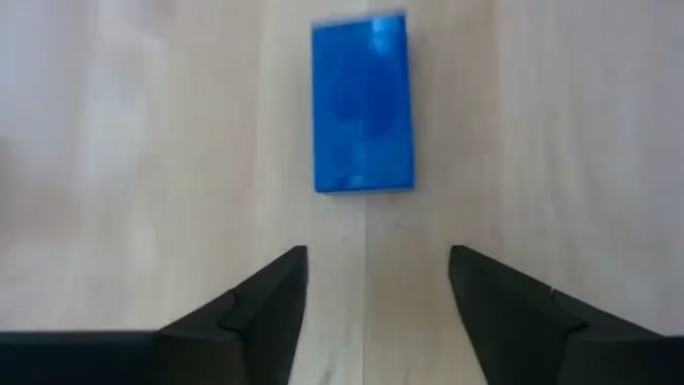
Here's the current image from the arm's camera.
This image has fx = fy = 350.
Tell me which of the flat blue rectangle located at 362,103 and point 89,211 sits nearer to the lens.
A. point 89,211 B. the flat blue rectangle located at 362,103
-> B
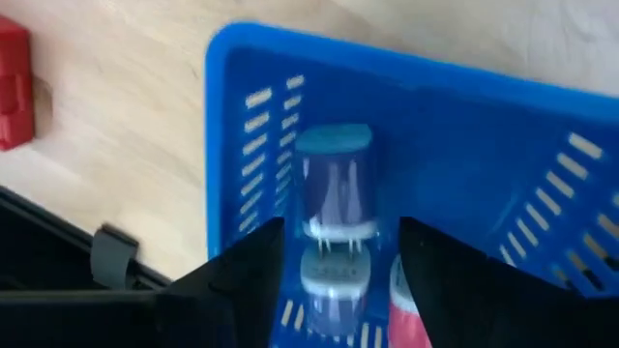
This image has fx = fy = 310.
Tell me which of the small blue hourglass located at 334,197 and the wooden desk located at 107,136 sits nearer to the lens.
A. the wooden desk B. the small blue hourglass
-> B
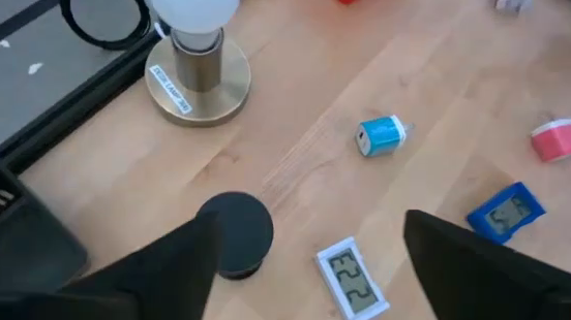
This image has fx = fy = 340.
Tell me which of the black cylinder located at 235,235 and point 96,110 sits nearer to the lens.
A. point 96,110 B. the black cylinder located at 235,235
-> B
